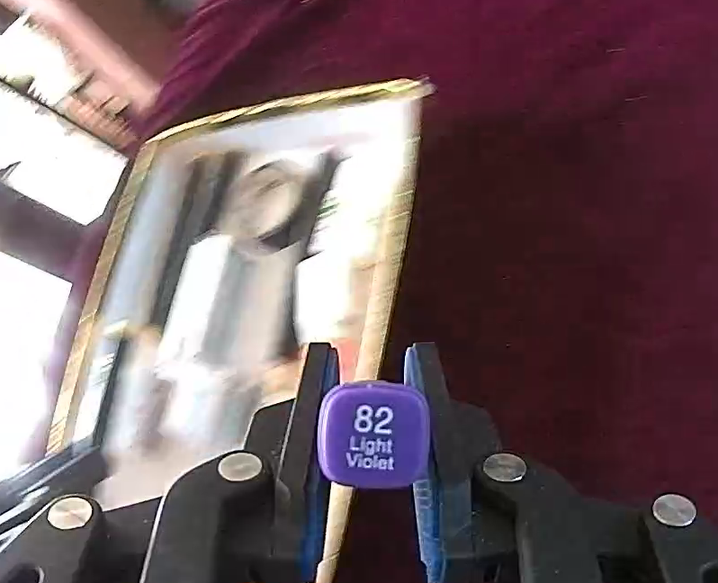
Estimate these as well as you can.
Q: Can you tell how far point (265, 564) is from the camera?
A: That's 69 mm.
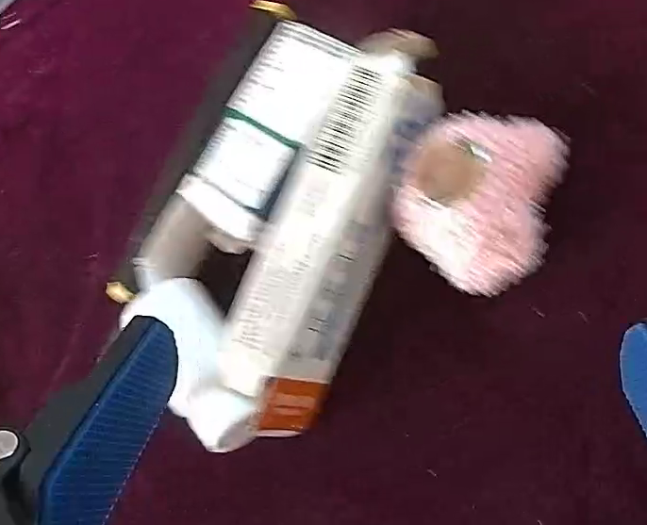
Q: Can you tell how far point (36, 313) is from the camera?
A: That's 285 mm.
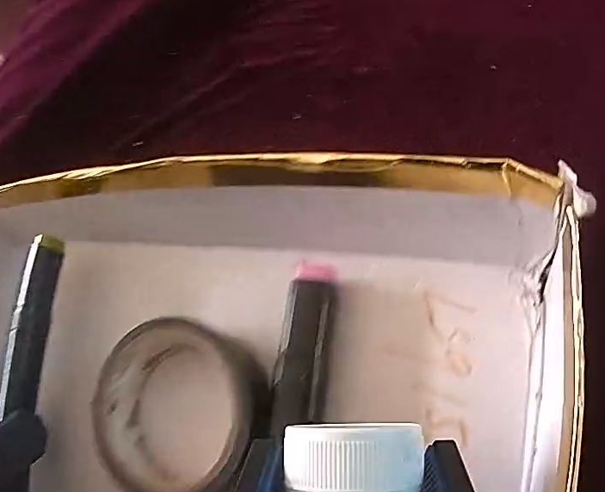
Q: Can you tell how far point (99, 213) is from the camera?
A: That's 178 mm.
